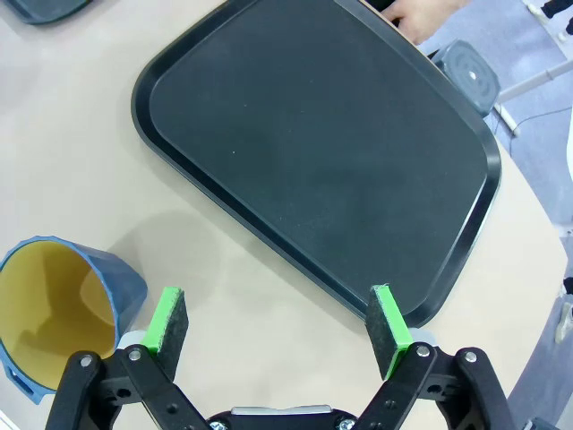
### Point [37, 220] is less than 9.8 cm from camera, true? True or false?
False.

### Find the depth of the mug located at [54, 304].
17.4 cm.

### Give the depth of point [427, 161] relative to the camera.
30.2 cm.

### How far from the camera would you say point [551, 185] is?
152.9 cm.

